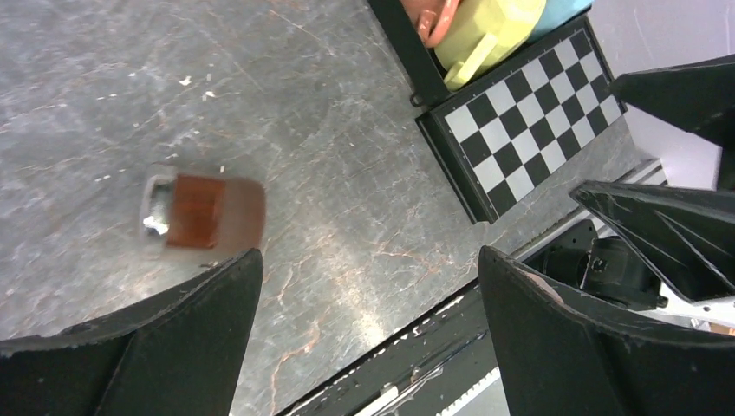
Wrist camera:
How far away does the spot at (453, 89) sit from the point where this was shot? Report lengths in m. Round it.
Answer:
0.42 metres
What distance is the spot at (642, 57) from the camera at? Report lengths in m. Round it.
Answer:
0.59 metres
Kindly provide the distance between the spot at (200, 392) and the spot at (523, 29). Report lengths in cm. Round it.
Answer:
41 centimetres
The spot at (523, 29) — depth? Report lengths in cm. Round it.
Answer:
38 centimetres
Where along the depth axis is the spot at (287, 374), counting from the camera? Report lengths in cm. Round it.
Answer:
40 centimetres
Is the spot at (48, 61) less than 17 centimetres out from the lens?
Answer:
no
